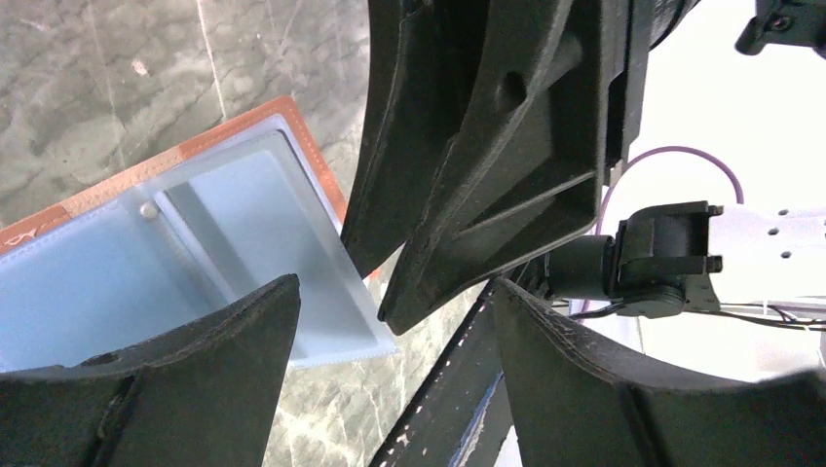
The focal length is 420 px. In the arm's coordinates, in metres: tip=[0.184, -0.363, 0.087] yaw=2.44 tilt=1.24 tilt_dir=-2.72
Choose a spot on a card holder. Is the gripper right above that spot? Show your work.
Card holder: at (138, 292)
Where the gripper would land: (394, 285)
Offset right in the image ≈ -0.059 m
Offset up in the image ≈ -0.004 m
Image right, in the arm's axes = (cos(yaw), sin(yaw)) = (cos(2.44), sin(2.44)) = (-0.764, 0.645)
Image up, in the arm's axes = (-sin(yaw), cos(yaw)) = (-0.645, -0.764)
Move = offset right * image right + offset up * image up = -0.059 * (-0.764, 0.645) + (-0.004) * (-0.645, -0.764) = (0.048, -0.035) m
Target = tip + move = (0.184, -0.363) + (0.048, -0.035) = (0.232, -0.398) m
Length of the move = sqrt(0.048^2 + (-0.035)^2) = 0.059 m
Lined up (within 0.02 m)? 0.059 >= 0.02, so no
